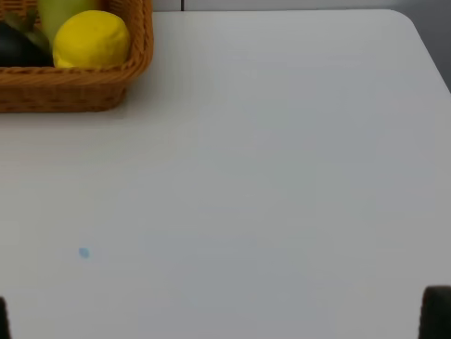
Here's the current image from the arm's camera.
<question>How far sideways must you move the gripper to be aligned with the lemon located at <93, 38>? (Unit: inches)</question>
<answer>left: 3.8 inches</answer>
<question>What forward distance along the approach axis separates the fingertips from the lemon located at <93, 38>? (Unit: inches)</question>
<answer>~16.5 inches</answer>
